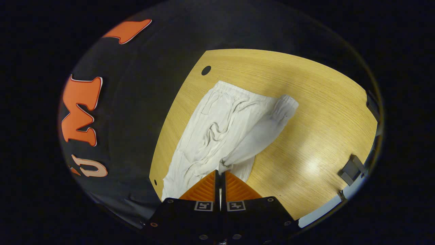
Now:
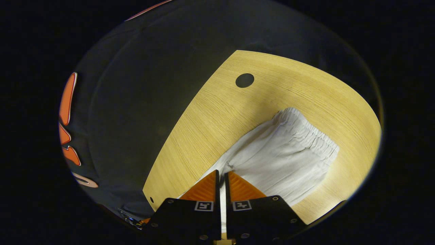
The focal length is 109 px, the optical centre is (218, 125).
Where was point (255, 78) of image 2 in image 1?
[211, 67]
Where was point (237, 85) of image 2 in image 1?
[202, 74]
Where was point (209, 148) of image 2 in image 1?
[187, 116]
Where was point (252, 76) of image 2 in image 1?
[210, 67]
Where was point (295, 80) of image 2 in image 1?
[236, 61]
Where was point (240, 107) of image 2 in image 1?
[203, 87]
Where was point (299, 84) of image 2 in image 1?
[238, 63]
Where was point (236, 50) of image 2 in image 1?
[205, 51]
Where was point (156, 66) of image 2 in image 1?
[151, 72]
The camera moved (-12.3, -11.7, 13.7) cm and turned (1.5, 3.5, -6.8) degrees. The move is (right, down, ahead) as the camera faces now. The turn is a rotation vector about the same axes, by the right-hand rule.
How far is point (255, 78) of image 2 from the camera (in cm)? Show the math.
Same point in image 1: (211, 67)
Lens distortion: too large to triangulate
Estimated depth ≈ 27.7 cm
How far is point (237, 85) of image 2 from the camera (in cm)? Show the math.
Same point in image 1: (202, 74)
Lens distortion: too large to triangulate
Estimated depth ≈ 30.5 cm
